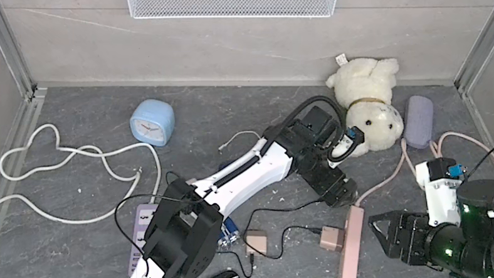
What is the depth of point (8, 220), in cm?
98.6
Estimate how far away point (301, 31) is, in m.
1.135
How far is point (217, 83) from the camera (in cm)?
125.2
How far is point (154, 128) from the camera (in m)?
1.067
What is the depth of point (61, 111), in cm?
117.9
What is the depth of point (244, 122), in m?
1.154
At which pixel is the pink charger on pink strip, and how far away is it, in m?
(329, 241), 0.926 m
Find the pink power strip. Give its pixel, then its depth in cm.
(353, 259), 88.5 cm
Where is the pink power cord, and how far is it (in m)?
(456, 133), 1.105 m
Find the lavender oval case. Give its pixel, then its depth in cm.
(419, 107), 115.0 cm
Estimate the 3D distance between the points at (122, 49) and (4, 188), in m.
0.439
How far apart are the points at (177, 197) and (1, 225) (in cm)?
54.2
